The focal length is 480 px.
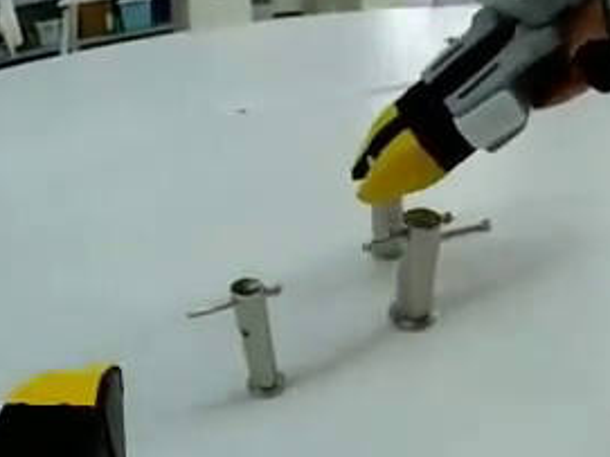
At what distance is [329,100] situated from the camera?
1.831ft

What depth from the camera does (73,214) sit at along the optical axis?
357 millimetres

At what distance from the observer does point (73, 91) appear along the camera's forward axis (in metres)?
0.656

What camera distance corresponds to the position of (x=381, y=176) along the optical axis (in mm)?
249

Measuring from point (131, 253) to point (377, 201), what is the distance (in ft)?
0.565

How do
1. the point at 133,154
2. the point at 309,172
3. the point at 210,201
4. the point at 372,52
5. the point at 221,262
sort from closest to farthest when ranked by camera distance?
the point at 221,262 < the point at 210,201 < the point at 309,172 < the point at 133,154 < the point at 372,52

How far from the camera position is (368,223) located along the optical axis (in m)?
0.335

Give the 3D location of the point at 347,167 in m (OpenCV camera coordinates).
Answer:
(0.037, -0.052, 0.409)

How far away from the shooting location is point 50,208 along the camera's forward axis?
36.9 cm

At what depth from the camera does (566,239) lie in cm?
29.9

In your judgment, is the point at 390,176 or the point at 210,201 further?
the point at 210,201

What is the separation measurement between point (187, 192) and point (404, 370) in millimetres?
235

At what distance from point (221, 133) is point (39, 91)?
422 mm

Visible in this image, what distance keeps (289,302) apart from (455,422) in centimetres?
11.6

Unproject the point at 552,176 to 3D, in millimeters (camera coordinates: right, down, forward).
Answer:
(216, -41, 377)

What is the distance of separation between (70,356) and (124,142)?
0.968ft

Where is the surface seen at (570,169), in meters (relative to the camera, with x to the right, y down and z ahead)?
(0.241, -0.048, 0.384)

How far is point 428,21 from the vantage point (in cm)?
104.2

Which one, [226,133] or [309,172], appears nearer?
[309,172]

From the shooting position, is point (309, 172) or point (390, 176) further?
point (309, 172)

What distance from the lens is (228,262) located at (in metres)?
0.305

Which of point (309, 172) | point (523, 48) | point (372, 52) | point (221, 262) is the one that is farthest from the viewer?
point (372, 52)

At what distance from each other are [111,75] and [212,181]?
0.459 meters
